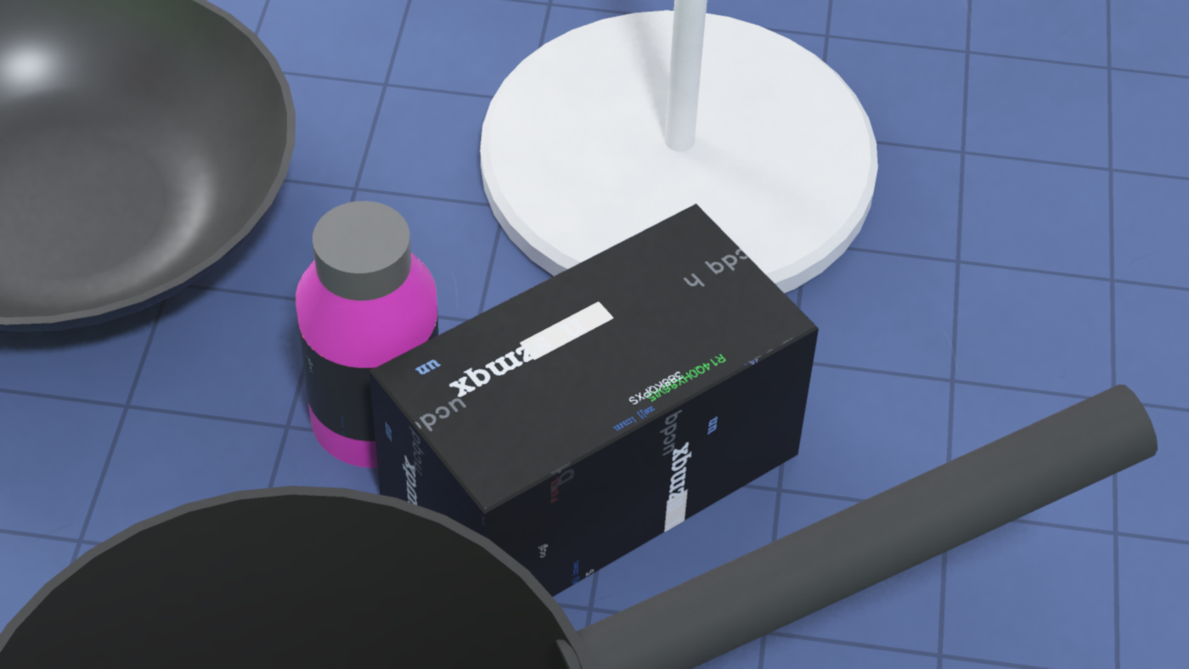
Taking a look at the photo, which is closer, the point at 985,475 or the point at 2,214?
the point at 985,475

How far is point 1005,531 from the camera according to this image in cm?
72.2

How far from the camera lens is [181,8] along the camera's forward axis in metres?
0.819

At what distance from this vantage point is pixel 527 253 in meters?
0.788

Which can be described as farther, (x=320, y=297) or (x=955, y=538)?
(x=320, y=297)

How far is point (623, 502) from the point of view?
68.6 cm

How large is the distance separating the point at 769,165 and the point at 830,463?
0.127 m

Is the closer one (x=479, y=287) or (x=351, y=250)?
(x=351, y=250)

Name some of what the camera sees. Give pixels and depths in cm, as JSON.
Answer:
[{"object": "box", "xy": [600, 401], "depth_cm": 66.5}]

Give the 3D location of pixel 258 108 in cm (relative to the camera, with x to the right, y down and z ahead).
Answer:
(-12.3, -8.3, 80.0)

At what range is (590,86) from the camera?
2.722ft

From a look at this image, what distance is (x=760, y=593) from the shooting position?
584 millimetres

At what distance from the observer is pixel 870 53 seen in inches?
34.06

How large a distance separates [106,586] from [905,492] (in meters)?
0.222

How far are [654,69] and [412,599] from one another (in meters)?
0.277

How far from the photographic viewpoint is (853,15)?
879 millimetres

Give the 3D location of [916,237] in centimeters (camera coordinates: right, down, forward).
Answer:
(11.8, -3.6, 80.4)

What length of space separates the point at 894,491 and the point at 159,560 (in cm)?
20.6
